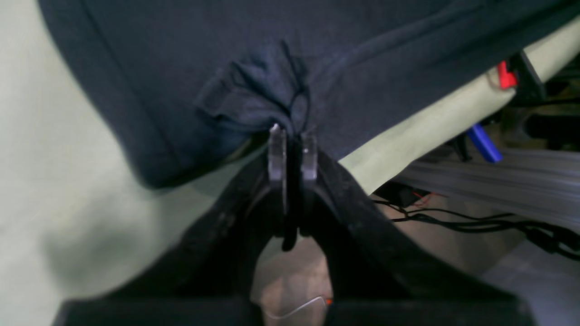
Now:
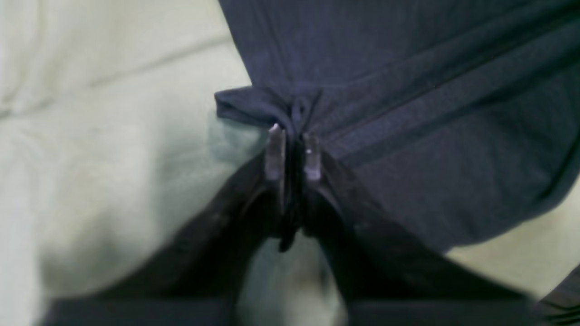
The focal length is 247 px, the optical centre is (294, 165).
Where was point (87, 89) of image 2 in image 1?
out of view
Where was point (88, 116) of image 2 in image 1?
out of view
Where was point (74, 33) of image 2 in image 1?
out of view
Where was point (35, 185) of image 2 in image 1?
out of view
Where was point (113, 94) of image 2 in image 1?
out of view
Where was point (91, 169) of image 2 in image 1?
out of view
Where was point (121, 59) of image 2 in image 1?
out of view
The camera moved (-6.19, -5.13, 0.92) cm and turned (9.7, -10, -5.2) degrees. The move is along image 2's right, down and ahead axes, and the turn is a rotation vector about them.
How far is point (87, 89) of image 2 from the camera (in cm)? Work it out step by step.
Match in image 1: out of view, so can't triangulate
Estimated depth ≈ 12.5 cm
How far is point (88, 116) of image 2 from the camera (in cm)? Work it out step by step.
Match in image 1: out of view, so can't triangulate
Estimated depth ≈ 12.5 cm
